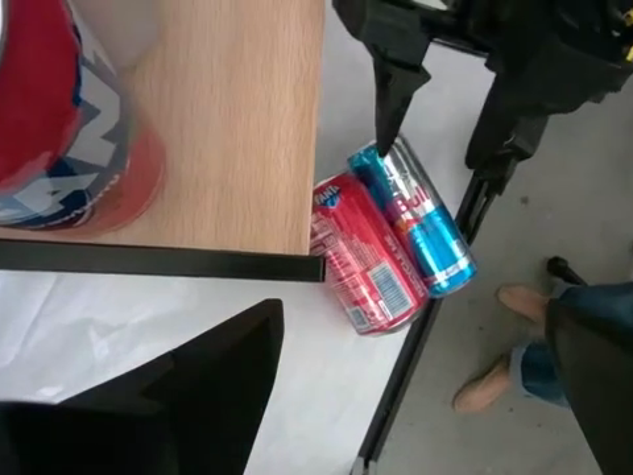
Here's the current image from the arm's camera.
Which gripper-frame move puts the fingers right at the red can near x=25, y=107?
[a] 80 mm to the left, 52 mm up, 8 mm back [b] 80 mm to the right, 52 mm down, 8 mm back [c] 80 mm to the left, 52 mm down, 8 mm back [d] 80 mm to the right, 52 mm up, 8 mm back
a
